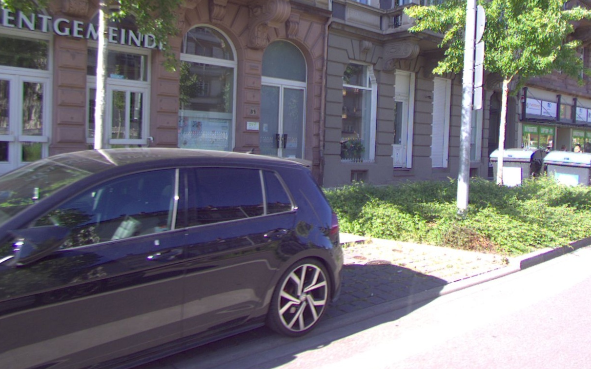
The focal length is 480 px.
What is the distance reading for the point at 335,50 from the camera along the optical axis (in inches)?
559

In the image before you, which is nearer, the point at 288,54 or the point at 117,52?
the point at 117,52

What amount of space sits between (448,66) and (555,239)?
6.13 metres

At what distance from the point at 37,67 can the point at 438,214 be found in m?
8.17

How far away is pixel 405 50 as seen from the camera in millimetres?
14985

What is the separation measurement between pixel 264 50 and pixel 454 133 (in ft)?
29.9

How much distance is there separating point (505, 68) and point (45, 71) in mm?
10738

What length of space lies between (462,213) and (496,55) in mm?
6280

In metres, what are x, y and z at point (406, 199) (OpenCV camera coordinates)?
(1.95, 0.24, 8.52)

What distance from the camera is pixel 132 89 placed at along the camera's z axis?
10937 millimetres

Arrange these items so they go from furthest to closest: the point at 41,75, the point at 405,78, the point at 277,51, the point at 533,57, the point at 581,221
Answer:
the point at 405,78 → the point at 277,51 → the point at 533,57 → the point at 41,75 → the point at 581,221

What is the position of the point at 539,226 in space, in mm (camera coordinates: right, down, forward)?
(3801, 625, 7585)

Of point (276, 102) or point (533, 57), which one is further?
point (276, 102)

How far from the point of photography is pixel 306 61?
14.0m

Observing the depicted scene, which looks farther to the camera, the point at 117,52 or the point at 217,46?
the point at 217,46

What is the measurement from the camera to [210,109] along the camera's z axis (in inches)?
483

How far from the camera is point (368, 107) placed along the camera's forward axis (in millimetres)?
16108

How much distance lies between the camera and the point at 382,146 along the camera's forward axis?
15930 millimetres

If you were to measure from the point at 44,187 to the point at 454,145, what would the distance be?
57.1 feet

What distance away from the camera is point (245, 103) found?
12.4m

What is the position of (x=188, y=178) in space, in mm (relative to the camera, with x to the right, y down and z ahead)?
(-739, -45, 3360)

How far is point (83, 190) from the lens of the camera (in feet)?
9.68

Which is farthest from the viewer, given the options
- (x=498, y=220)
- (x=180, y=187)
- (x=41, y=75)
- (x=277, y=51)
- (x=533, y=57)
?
(x=277, y=51)
